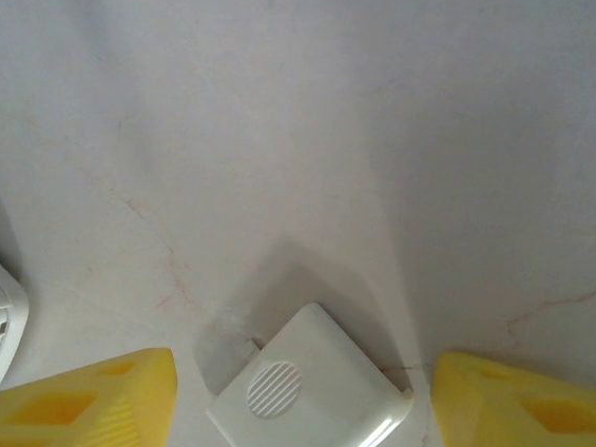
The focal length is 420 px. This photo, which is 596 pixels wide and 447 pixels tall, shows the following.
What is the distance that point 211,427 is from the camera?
0.392ft

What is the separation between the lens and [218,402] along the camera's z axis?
11.1 centimetres

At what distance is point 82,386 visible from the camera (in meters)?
0.072

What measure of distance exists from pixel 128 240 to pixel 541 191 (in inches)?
4.08

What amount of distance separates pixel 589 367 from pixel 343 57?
80 millimetres

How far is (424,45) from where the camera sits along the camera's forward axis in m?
0.082

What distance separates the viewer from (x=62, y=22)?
0.370 feet

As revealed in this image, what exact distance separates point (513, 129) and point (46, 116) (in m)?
0.123

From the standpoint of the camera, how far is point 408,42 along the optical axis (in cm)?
8.3

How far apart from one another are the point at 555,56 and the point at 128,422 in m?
0.099

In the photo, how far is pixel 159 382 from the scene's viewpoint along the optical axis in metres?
0.085

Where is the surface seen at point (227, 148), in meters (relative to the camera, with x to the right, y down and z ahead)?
(-0.017, -0.018, 0.102)

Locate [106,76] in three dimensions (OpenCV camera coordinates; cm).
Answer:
(-5.2, -4.0, 11.1)

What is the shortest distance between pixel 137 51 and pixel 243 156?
40 mm

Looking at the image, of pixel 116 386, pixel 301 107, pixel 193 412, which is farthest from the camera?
pixel 193 412

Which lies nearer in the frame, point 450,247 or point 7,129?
point 450,247

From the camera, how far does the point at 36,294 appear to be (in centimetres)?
13.7

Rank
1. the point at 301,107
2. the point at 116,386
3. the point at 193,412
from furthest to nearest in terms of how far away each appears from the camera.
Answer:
the point at 193,412
the point at 301,107
the point at 116,386

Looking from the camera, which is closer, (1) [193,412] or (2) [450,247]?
(2) [450,247]

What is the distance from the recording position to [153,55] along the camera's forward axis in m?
0.104

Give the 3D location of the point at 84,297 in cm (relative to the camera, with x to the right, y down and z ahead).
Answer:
(-6.6, 2.3, 12.9)

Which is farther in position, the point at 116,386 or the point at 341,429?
the point at 341,429

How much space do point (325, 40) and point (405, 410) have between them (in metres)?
0.084
